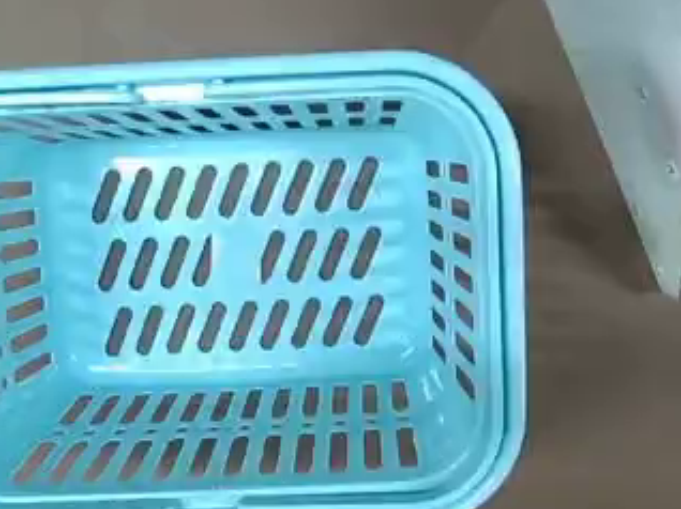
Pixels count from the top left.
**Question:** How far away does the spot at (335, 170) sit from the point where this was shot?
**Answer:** about 22.2 inches

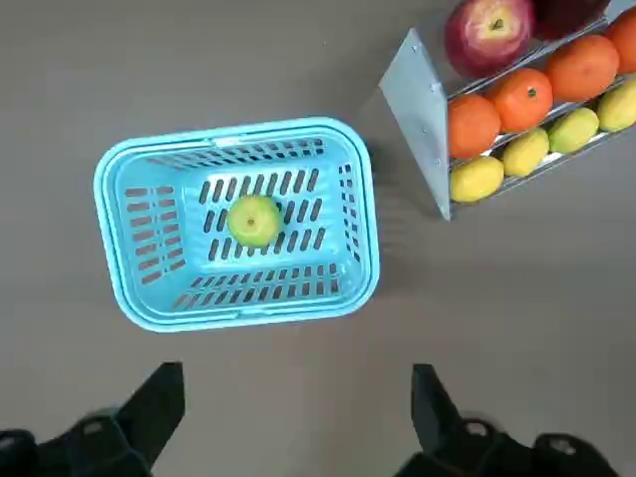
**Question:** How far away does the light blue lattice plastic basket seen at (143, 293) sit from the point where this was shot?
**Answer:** about 19.6 inches

